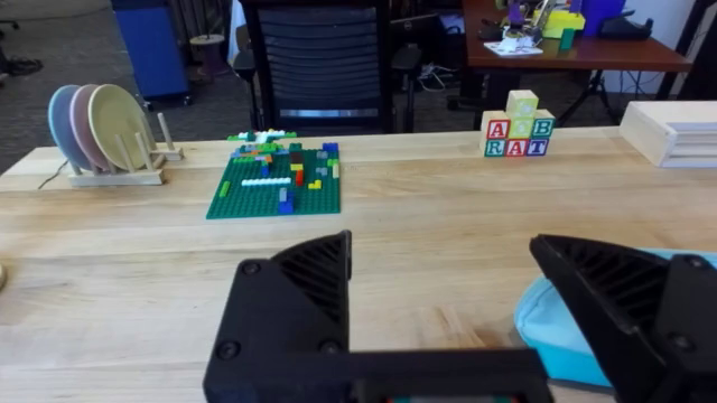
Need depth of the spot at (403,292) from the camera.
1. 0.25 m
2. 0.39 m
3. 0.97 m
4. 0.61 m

2

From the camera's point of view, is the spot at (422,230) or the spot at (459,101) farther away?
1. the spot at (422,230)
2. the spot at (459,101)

2

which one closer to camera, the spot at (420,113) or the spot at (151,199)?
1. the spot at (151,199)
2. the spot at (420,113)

1

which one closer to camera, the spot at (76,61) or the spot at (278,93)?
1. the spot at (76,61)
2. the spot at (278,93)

2

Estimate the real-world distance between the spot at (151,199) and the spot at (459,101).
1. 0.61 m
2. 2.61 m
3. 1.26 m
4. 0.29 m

2

